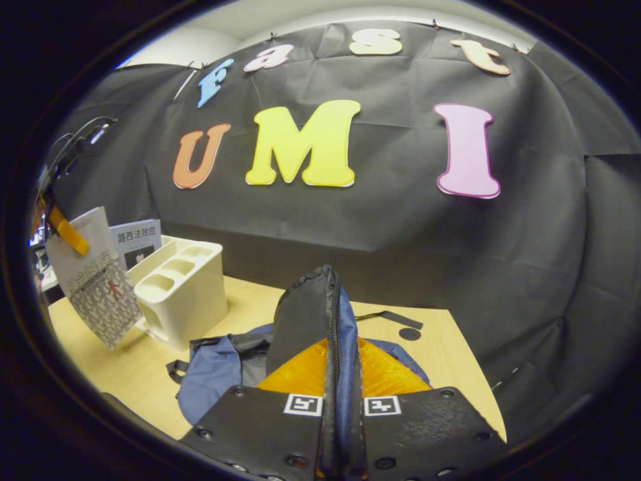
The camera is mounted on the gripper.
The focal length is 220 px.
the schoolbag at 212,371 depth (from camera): 27 centimeters
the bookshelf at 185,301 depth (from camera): 33 centimeters
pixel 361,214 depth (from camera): 55 centimeters
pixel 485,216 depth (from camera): 43 centimeters
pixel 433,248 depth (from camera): 50 centimeters
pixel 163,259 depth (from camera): 43 centimeters
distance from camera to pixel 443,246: 49 centimeters
